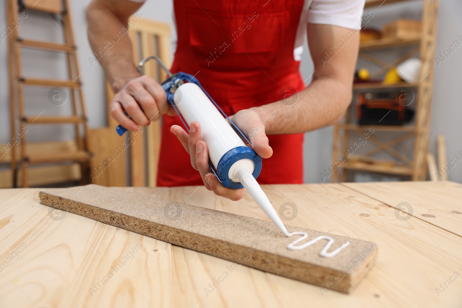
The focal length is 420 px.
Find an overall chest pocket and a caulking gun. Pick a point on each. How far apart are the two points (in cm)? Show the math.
Overall chest pocket: at (237, 34), depth ≈ 71.8 cm
Caulking gun: at (216, 136), depth ≈ 51.3 cm
Difference across the image ≈ 18.6 cm
Depth difference = 71.8 - 51.3 = 20.5 cm
Straight-line distance = √(difference across the image² + depth difference²) = √(18.6² + 20.5²) = 27.7 cm
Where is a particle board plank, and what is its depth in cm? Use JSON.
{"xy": [219, 235], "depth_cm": 44.4}
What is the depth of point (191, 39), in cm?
73.3
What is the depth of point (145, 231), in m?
0.491
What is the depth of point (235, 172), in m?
0.490
